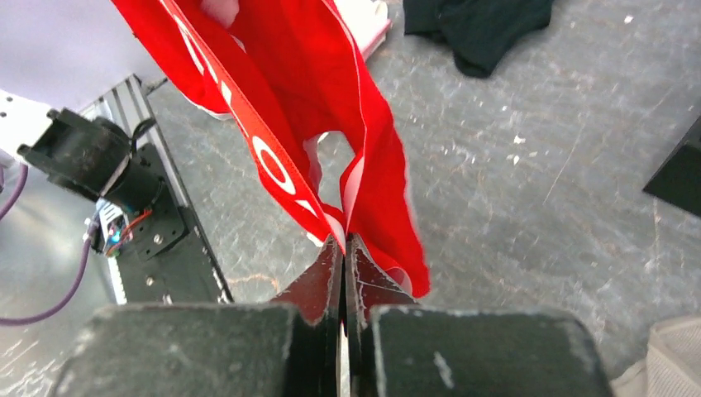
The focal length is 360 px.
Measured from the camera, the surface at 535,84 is 15.9 inches away.
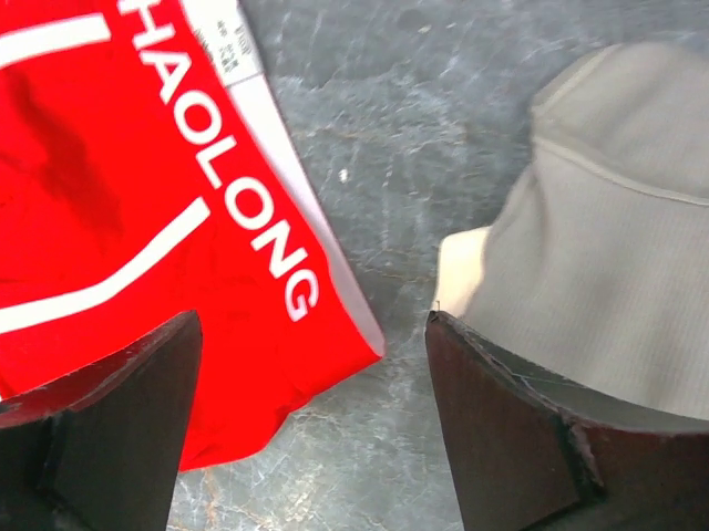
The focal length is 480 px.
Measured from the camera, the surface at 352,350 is 8.1 inches away.
